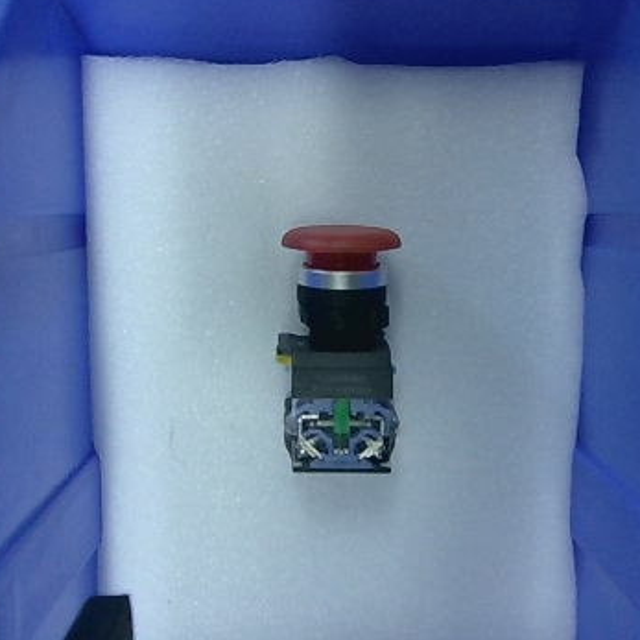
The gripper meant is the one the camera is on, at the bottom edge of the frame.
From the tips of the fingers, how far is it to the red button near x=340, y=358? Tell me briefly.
Around 0.117 metres to the red button near x=340, y=358.
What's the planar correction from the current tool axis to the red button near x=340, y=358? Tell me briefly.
Go 0.012 metres left and 0.028 metres up.
